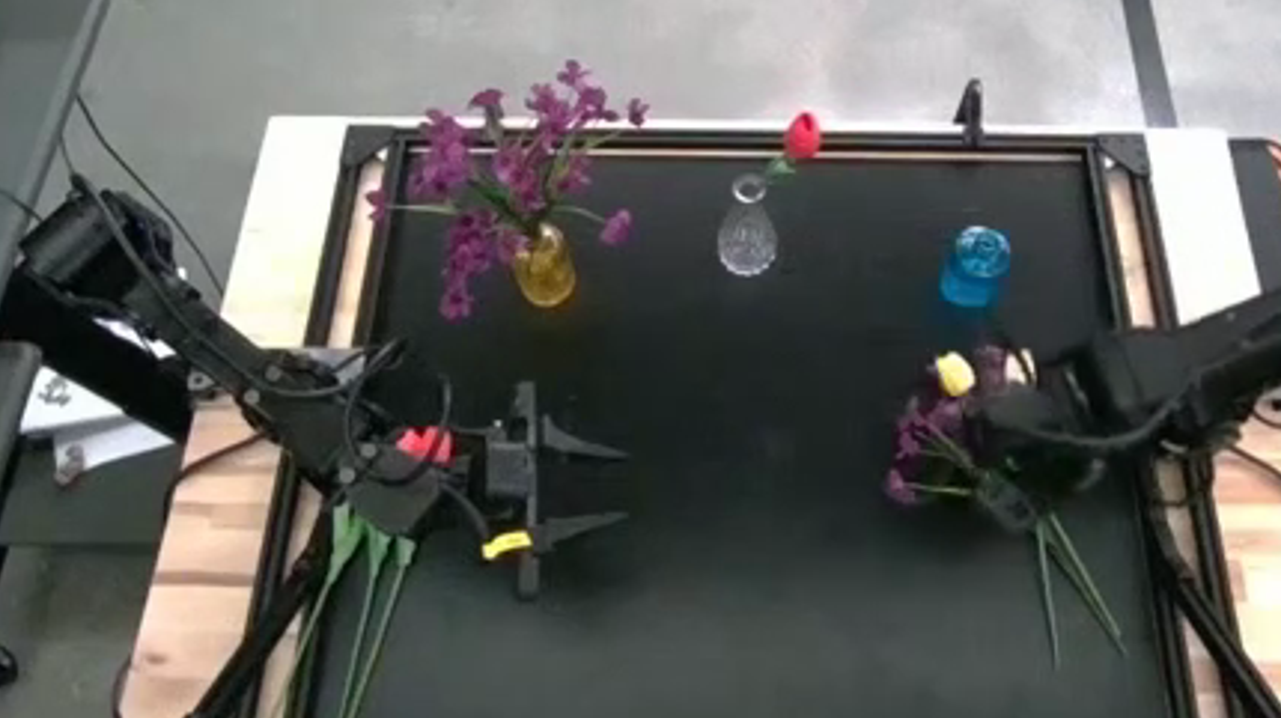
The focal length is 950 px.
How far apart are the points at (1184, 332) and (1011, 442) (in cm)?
16.0
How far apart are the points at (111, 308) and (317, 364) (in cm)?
25.7
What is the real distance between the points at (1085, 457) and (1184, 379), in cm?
14.3
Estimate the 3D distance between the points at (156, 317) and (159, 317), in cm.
0.2
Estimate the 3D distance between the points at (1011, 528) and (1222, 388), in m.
0.241
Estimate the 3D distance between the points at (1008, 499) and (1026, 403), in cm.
12.5
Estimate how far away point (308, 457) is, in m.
0.762
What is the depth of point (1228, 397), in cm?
87.6
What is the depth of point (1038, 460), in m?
0.870
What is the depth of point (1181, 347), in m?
0.730
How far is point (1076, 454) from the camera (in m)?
0.831
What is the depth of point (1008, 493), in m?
0.868
